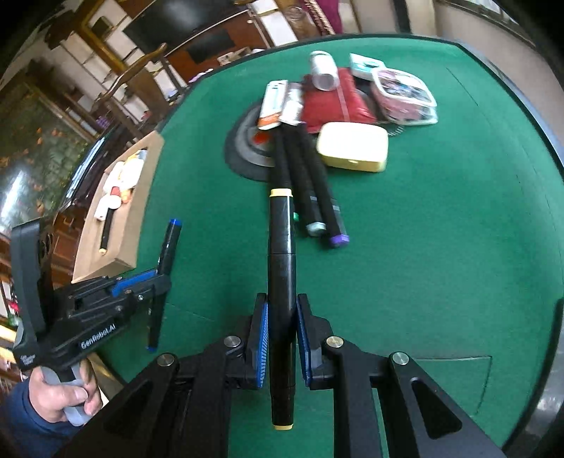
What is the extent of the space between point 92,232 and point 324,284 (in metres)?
0.482

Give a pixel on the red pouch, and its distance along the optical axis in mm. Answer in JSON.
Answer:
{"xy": [331, 102], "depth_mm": 204}

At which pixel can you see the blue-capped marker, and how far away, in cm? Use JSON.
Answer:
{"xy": [169, 243], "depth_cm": 21.4}

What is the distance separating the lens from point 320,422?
0.377 ft

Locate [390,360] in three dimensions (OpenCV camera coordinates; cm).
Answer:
(4.1, 4.3, 6.3)

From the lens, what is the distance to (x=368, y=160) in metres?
0.162

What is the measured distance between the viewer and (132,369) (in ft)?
0.641

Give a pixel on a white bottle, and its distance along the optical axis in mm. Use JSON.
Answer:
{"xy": [324, 70], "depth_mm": 194}

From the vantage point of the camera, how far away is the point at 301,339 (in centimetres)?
8.2

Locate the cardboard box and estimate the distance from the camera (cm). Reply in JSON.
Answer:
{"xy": [138, 211], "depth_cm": 28.3}

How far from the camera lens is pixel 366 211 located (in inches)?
6.57

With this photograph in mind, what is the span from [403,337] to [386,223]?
88 mm

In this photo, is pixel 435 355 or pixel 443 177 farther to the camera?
pixel 443 177

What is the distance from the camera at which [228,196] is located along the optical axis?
23.6cm

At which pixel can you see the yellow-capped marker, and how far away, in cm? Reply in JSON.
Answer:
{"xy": [280, 247], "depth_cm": 10.7}

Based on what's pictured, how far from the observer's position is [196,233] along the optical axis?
23.2cm

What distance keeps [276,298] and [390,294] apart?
8.7cm

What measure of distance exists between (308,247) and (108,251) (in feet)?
1.166

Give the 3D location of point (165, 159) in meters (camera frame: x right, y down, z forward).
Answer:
(-0.216, -0.159, 0.353)

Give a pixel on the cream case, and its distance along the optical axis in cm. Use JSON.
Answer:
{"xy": [353, 146], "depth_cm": 16.9}

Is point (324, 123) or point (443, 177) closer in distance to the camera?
point (443, 177)

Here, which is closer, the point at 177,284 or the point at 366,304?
the point at 366,304

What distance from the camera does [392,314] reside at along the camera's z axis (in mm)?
130
